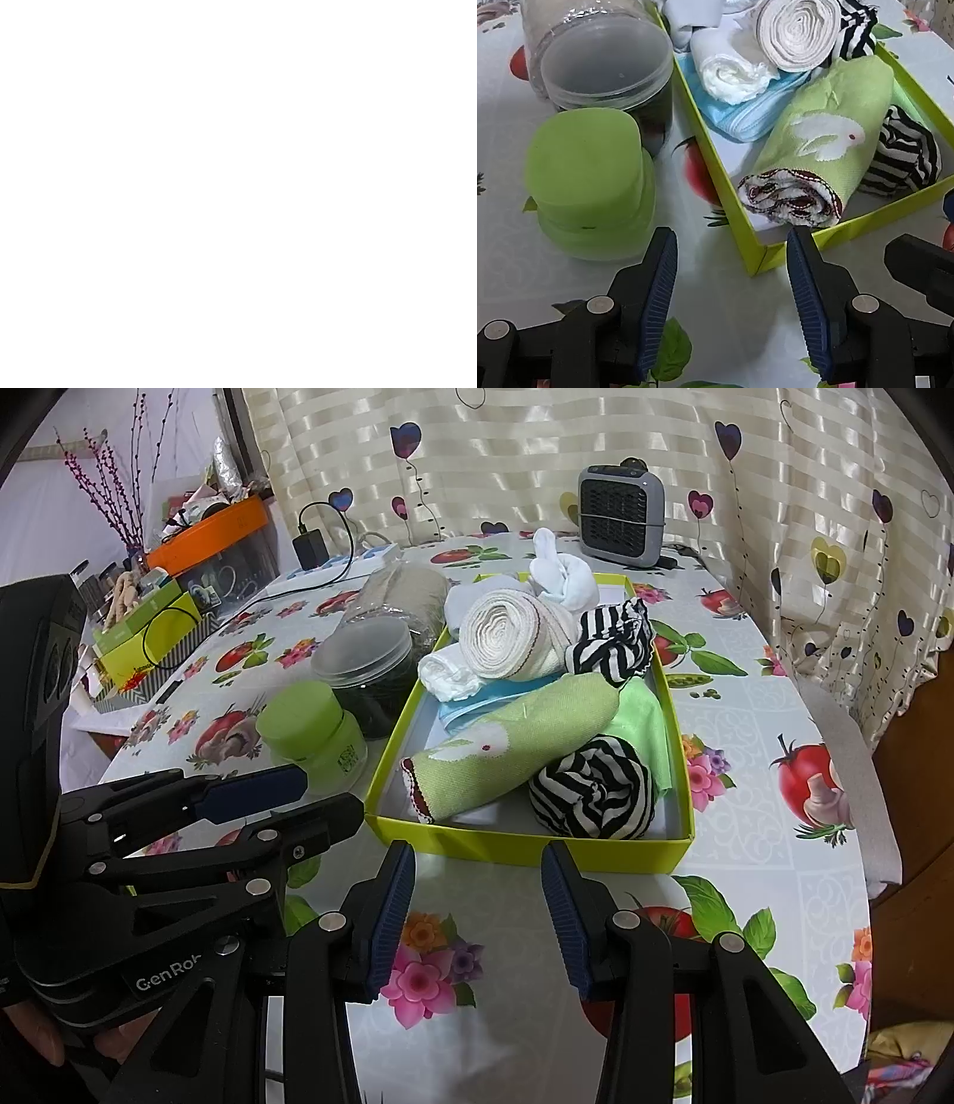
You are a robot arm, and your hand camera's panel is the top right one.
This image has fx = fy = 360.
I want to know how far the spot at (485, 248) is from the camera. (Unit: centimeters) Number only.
17
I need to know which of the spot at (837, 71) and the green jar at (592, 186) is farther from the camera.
spot at (837, 71)
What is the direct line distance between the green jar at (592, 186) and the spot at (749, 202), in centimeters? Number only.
8
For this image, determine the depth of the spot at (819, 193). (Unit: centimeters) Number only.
14
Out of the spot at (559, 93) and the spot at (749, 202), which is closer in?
spot at (559, 93)
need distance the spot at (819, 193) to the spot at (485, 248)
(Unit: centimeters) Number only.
17
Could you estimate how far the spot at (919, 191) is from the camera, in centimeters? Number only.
16
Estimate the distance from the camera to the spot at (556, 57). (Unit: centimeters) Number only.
16
